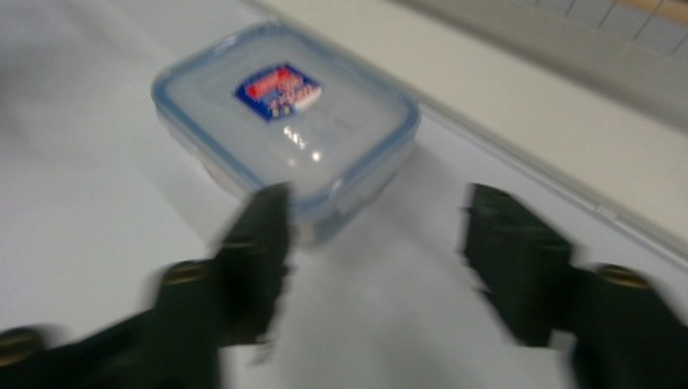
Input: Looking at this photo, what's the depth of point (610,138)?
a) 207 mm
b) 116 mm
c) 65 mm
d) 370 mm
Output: a
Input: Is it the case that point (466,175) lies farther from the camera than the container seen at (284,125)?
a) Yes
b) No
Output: a
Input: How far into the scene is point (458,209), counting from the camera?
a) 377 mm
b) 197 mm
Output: b
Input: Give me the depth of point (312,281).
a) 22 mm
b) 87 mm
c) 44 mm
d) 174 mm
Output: d
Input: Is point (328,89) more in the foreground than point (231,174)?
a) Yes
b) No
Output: b
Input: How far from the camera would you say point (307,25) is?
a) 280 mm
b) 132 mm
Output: a
